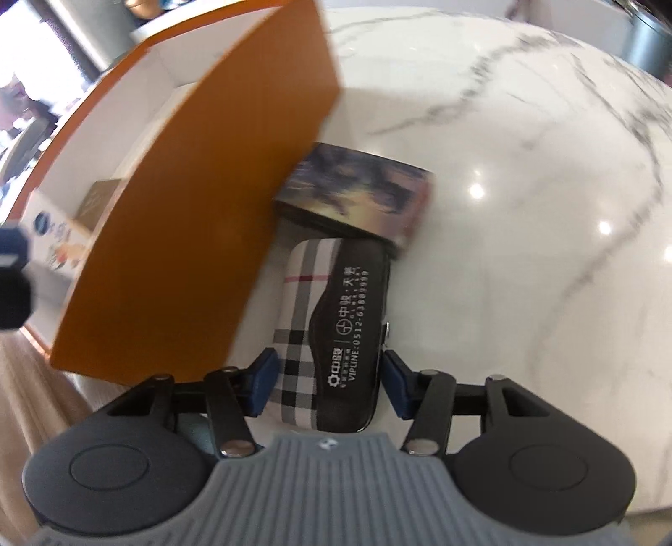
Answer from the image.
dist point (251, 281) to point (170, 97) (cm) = 27.6
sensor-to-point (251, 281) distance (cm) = 19.9
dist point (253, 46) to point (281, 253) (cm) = 13.6
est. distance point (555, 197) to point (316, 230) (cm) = 17.3
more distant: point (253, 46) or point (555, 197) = point (555, 197)
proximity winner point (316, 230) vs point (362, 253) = point (362, 253)
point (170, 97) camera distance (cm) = 29.3
